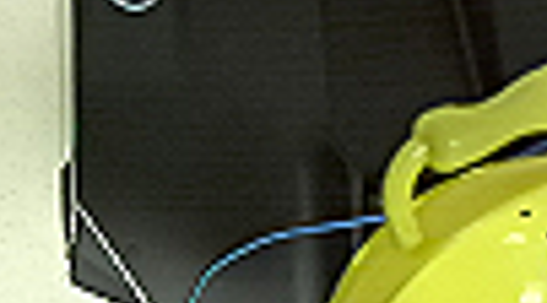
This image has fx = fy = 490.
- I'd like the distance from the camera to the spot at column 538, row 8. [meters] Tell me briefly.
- Approximately 0.56 m.
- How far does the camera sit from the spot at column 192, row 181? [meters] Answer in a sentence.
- It's roughly 0.42 m from the lens.
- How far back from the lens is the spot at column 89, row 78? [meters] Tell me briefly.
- Roughly 0.42 m.
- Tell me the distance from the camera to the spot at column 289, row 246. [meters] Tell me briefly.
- Depth: 0.42 m.
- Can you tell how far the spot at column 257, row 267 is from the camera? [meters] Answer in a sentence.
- I'd say 0.41 m.
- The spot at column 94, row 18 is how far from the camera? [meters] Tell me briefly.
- About 0.43 m from the camera.
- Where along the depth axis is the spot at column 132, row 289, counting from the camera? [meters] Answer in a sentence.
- I'd say 0.39 m.
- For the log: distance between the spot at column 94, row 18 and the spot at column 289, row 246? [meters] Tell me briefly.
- roughly 0.26 m
